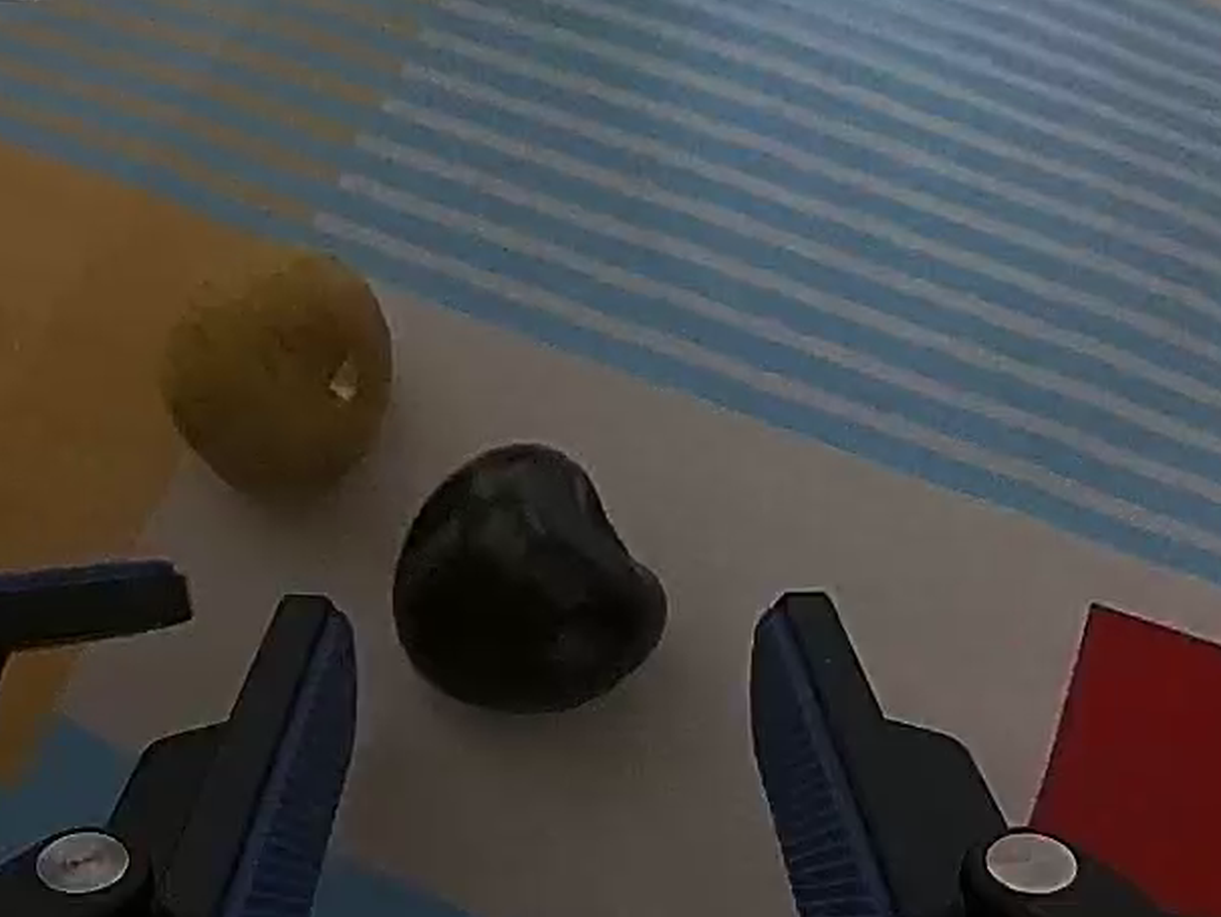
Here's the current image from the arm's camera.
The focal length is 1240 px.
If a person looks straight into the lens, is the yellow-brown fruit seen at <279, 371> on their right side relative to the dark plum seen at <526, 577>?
Yes
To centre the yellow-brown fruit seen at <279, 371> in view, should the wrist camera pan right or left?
Left
